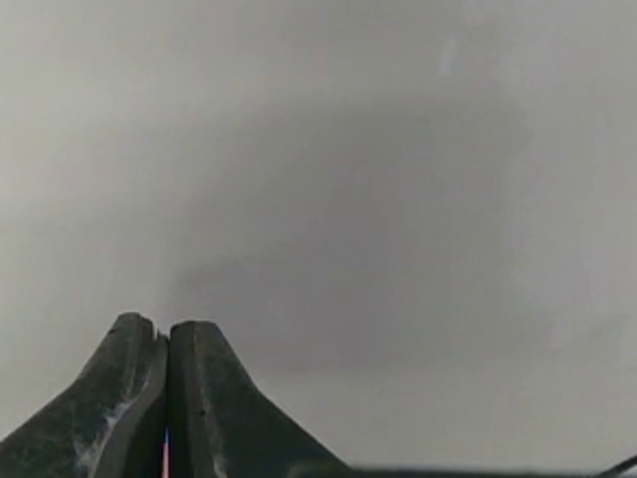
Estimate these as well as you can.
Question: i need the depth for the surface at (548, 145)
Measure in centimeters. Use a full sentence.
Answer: The z-distance from the camera to the surface at (548, 145) is 18.0 cm.

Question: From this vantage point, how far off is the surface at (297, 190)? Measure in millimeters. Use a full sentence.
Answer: The surface at (297, 190) appears at a camera distance of 172 mm.

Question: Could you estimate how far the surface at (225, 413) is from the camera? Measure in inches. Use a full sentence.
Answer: The surface at (225, 413) lies at roughly 3.8 in from the camera.

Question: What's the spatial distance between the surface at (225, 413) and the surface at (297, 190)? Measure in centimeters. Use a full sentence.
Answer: The segment joining the surface at (225, 413) and the surface at (297, 190) has a length of 8.1 cm.

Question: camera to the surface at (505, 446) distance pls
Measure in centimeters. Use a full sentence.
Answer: The distance between the lens and the surface at (505, 446) is 20.6 cm.

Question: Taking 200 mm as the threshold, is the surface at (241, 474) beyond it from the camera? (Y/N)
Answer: N

